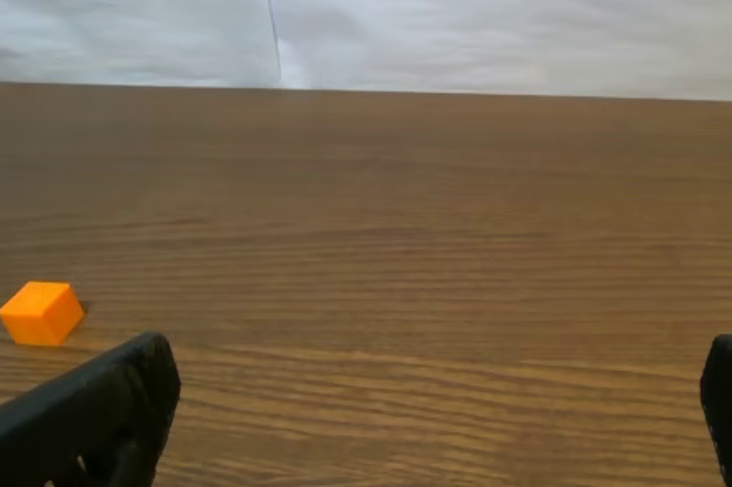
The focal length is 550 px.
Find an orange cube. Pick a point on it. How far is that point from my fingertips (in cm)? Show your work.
Where the fingertips would meet: at (440, 361), depth ≈ 9.9 cm
Orange cube: at (44, 313), depth ≈ 30.7 cm
Forward = object depth − fingertip depth = 30.7 − 9.9 = 20.8 cm
Right of the fingertips ≈ -22.4 cm
Down from the fingertips ≈ 3.7 cm
Distance = √(forward² + right² + down²) = √(20.8² + (-22.4)² + 3.7²) = 30.8 cm
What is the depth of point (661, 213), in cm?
42.9
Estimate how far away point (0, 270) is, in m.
0.373
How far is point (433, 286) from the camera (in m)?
0.360
